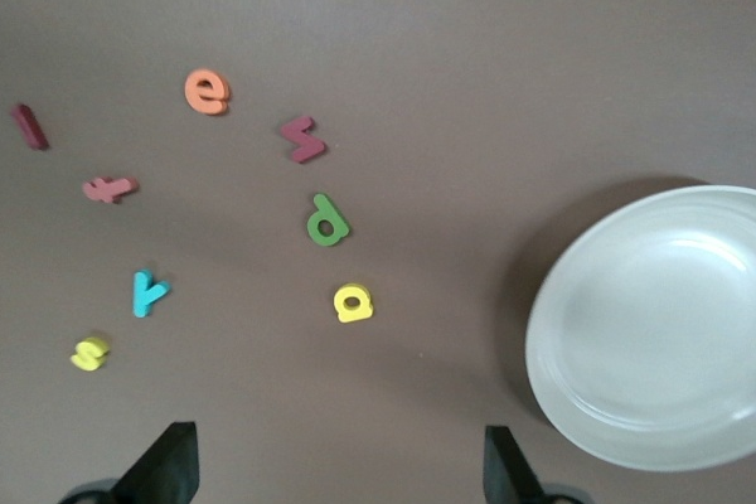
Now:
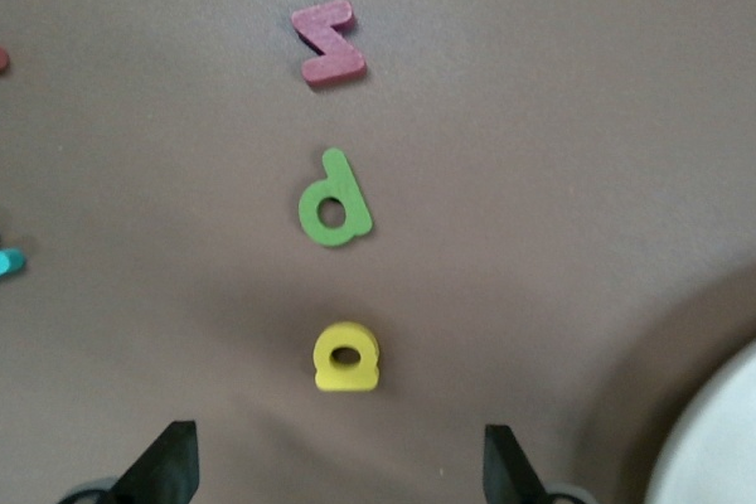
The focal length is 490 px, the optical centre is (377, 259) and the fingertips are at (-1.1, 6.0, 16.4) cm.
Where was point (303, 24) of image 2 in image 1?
[286, 132]
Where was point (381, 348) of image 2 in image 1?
[371, 293]
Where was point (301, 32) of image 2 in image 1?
[286, 136]
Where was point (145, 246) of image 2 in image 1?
[231, 265]
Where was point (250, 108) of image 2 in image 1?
[268, 181]
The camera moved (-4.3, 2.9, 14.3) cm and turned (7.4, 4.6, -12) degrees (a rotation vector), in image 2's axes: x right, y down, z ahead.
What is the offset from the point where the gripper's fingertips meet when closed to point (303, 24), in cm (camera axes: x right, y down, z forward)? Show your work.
In image 1: (286, 132)
Lens distortion: small
Without the rotation = (286, 132) rotated by (-7.4, -4.6, 12) degrees = (270, 176)
Disparity in y = 176 - 24 = 152 px
Pixels from centre = 176 - 259 = -83 px
Depth = (focal length * move down - pixels from centre * move ahead) / disparity = (490 * 2.9 - (-83) * 14.3) / 152 = (1421 - (-1186.9)) / 152 = 2607.9 / 152 = 17.2 cm
Right of the camera = (x - centre x) * depth / focal length = (303 - 377) * 17.2 / 490 = -2.6 cm
Down from the camera = (y - centre y) * depth / focal length = (24 - 259) * 17.2 / 490 = -8.2 cm
From the fingertips = (right, down, depth) - fingertips = (-2.6, -8.2, 17.2) - (-1.1, 6.0, 16.4) = (-1.5, -14.2, 0.8) cm
Is that point where the fingertips would close? no
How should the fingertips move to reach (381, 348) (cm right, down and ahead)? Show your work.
In image 1: (371, 293)
Lens distortion: small
Without the rotation = (371, 293) rotated by (-7.4, -4.6, 12) degrees = (317, 351)
Disparity in x = 317 - 381 = -64 px
Pixels from centre = 317 - 377 = -60 px
Depth = (focal length * move right - pixels from centre * move ahead) / disparity = (490 * (-4.3) - (-60) * 14.3) / (-64) = (-2107 - (-858)) / (-64) = -1249 / (-64) = 19.5 cm
Right of the camera = (x - centre x) * depth / focal length = (381 - 377) * 19.5 / 490 = 0.2 cm
Down from the camera = (y - centre y) * depth / focal length = (348 - 259) * 19.5 / 490 = 3.5 cm
From the fingertips = (right, down, depth) - fingertips = (0.2, 3.5, 19.5) - (-1.1, 6.0, 16.4) = (1.3, -2.5, 3.1) cm
Is that point where the fingertips would close? no
